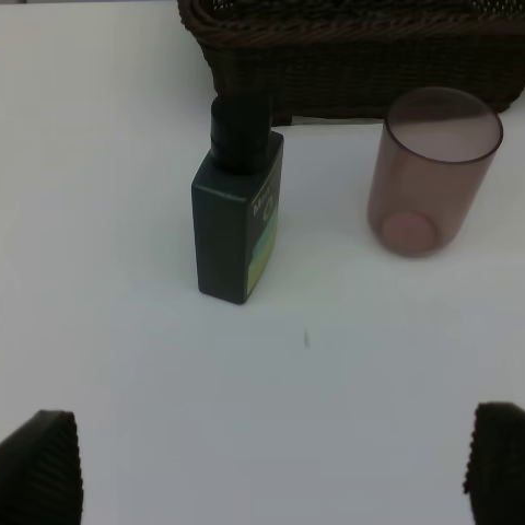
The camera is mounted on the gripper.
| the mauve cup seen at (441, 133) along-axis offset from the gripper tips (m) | 0.311 |
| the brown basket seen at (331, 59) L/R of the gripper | right |
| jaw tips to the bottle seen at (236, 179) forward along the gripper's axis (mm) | 234 |
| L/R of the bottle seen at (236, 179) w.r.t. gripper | left |
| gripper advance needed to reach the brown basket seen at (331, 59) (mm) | 387 |
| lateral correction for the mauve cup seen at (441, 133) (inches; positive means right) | +4.5 |
